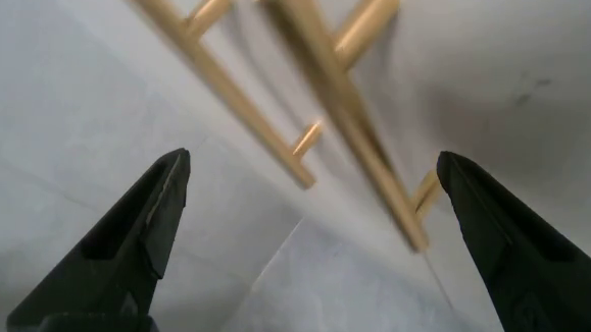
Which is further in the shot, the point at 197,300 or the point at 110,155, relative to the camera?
the point at 197,300

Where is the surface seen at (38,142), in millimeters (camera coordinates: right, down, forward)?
(-339, -32, 438)

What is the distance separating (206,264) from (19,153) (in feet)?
1.29

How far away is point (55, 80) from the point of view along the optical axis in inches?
16.63

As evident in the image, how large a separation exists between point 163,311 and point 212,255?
151mm

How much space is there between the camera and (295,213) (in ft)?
2.66

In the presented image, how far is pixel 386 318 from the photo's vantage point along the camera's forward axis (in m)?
0.67

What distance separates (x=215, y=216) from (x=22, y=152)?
328 mm

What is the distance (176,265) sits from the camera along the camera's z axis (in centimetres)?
66.0

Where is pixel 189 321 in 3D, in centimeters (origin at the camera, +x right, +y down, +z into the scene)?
(-23.7, 35.0, 74.7)

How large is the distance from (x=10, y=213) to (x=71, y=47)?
0.797 ft

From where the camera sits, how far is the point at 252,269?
2.626 ft

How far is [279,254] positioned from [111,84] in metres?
0.55

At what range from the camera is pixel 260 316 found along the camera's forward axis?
82.4 cm

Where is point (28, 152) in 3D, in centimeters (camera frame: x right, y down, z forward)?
(-35.1, -1.8, 43.6)

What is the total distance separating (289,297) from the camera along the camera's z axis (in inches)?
31.75

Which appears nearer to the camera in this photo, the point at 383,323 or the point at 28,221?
the point at 28,221

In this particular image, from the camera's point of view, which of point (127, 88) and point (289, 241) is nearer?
point (127, 88)

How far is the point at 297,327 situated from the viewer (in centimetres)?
76.0

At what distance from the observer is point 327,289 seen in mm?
763

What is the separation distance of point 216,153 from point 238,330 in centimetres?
49.4
